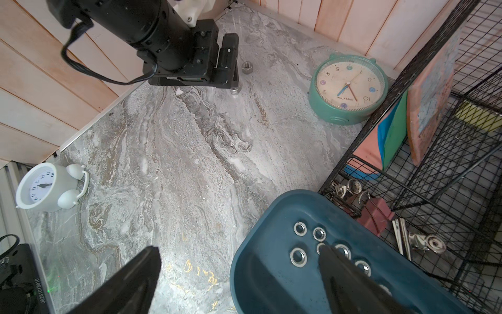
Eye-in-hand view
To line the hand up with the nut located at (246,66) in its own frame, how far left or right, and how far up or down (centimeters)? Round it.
right: 1cm, up: 8cm

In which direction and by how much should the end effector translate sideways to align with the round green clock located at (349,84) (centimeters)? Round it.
right: 19cm

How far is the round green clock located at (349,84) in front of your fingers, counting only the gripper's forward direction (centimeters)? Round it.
28cm

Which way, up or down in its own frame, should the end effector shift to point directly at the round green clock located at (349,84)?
up

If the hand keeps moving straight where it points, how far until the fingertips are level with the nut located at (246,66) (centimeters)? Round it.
40cm

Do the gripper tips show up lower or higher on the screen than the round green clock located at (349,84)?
lower

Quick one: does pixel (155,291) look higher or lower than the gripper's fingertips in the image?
lower

